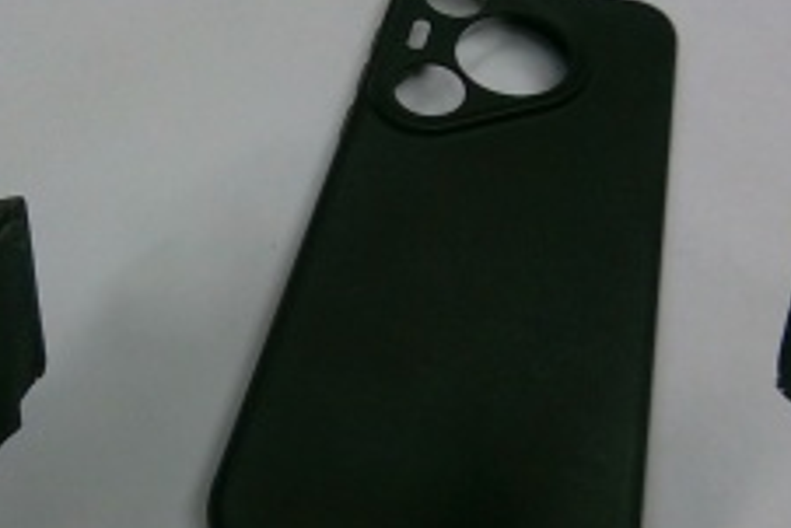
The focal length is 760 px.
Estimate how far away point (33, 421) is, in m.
0.16
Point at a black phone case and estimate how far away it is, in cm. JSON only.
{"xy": [428, 487], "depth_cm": 14.1}
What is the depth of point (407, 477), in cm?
14.2
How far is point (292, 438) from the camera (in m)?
0.15
